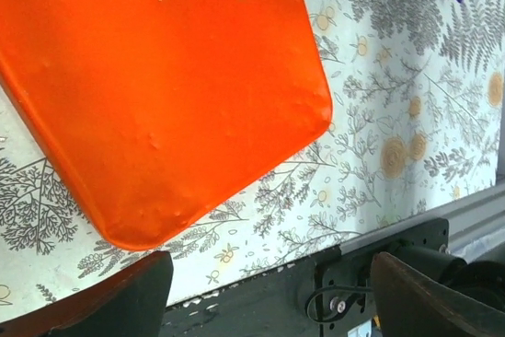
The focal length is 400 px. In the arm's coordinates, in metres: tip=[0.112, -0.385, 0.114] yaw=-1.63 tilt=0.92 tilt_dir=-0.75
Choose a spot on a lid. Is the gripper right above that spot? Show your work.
Lid: at (163, 79)
Spot straight below the gripper: (160, 216)
Gap right in the image ≈ 0.007 m
Gap up in the image ≈ 0.076 m
Image right, in the arm's axes = (cos(yaw), sin(yaw)) = (cos(-1.63), sin(-1.63)) = (-0.059, -0.998)
Image up, in the arm's axes = (-sin(yaw), cos(yaw)) = (0.998, -0.059)
Move = gap right · image right + gap up · image up = 0.007 · (-0.059, -0.998) + 0.076 · (0.998, -0.059) = (0.075, -0.011) m
New position = tip + move = (0.112, -0.385) + (0.075, -0.011) = (0.187, -0.396) m
Distance to move = √(0.075² + (-0.011)²) = 0.076 m
Lined up (within 0.02 m)? 0.076 ≥ 0.02, so no
